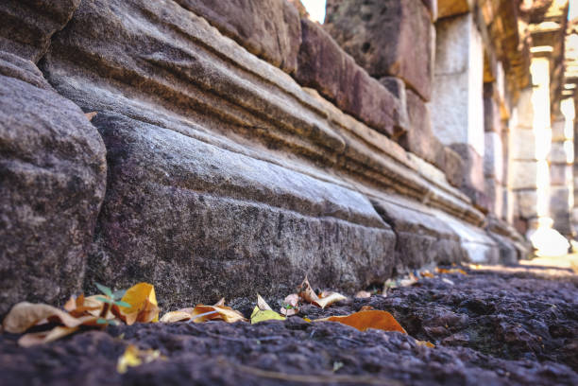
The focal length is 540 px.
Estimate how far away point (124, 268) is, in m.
0.814
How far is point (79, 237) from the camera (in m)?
0.775
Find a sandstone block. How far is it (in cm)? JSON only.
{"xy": [226, 220], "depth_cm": 90.5}
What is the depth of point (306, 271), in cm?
102.0
